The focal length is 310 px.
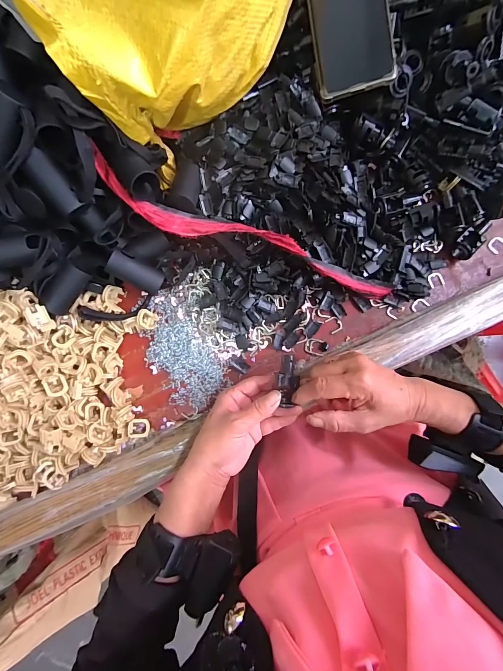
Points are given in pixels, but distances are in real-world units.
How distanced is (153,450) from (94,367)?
0.393 feet

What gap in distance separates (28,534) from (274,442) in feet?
1.00

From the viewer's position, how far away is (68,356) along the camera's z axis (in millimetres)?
358

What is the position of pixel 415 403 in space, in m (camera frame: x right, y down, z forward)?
(0.154, 0.064, 0.287)

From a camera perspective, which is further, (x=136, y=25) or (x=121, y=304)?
(x=121, y=304)

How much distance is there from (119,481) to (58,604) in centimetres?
59.4

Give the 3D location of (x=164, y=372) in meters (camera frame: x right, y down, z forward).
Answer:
(-0.108, 0.045, 0.378)

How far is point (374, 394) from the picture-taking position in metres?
0.28

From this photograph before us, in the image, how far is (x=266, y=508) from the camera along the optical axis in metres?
0.34

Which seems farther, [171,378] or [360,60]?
[360,60]

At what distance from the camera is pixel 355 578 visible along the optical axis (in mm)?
198

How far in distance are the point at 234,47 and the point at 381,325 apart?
1.019 ft

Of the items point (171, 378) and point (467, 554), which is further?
point (171, 378)

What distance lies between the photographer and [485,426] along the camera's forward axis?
11.14 inches

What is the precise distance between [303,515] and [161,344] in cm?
24.6

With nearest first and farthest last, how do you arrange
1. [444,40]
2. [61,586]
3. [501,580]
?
[501,580]
[444,40]
[61,586]

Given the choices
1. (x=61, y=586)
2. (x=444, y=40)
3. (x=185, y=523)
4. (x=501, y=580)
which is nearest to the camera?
(x=501, y=580)

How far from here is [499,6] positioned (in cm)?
30.2

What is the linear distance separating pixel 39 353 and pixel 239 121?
0.35 m

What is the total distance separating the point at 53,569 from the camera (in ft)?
2.28

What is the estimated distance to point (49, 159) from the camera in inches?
10.99

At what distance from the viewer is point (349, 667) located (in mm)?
163

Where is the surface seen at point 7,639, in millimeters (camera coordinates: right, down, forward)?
(-480, 598, 601)
